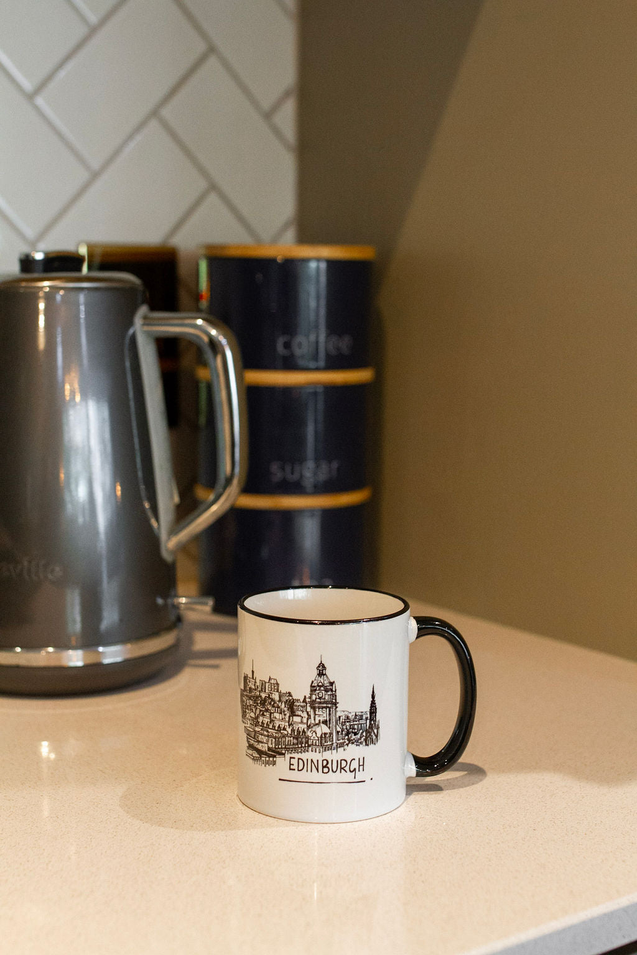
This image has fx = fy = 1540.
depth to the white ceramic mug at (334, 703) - 712 mm
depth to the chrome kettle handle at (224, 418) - 898 mm
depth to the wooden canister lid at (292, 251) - 1010 mm
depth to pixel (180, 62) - 1113 mm
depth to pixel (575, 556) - 981 mm
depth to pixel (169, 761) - 786 mm
